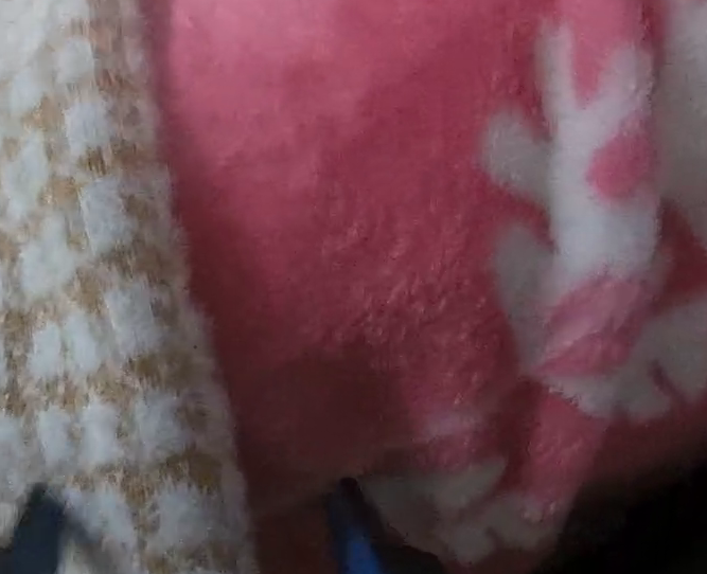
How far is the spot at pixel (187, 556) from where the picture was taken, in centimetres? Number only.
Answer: 9.4
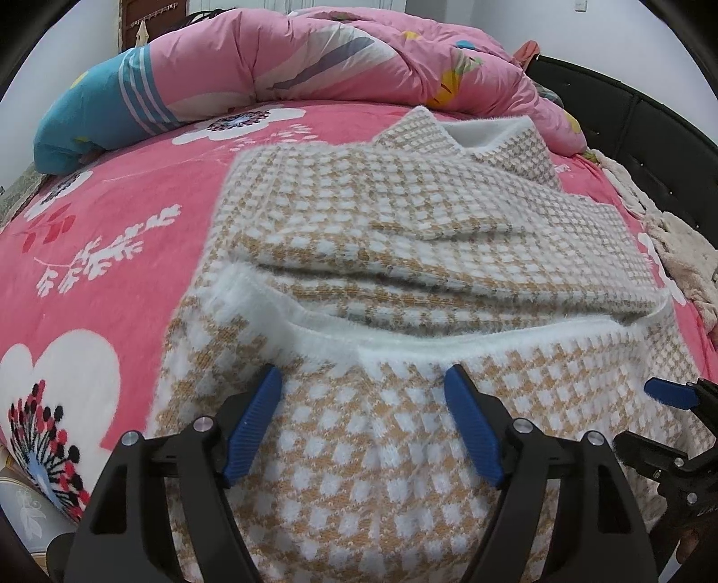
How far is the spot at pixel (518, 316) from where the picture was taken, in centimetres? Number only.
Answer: 12.8
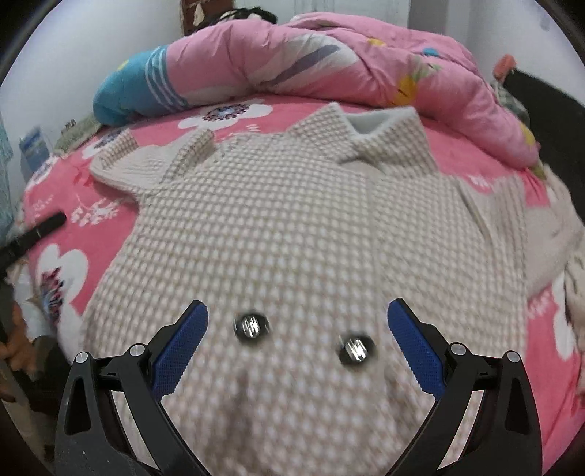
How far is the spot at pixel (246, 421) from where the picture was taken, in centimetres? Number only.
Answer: 10.9
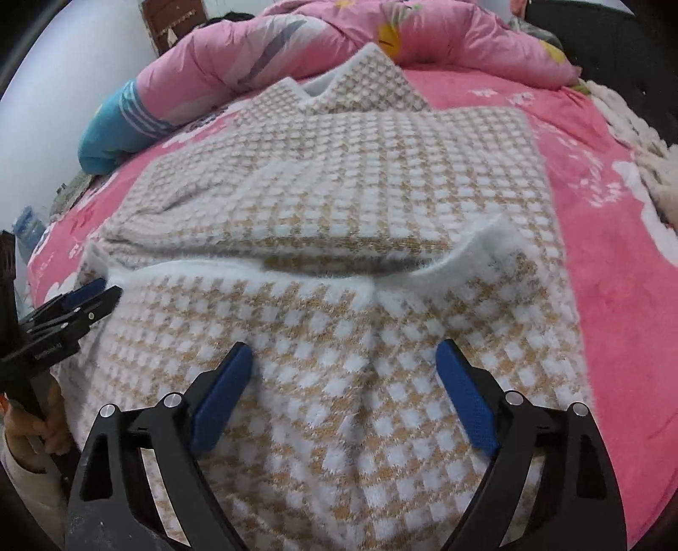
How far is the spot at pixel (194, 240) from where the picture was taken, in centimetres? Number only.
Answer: 12.8
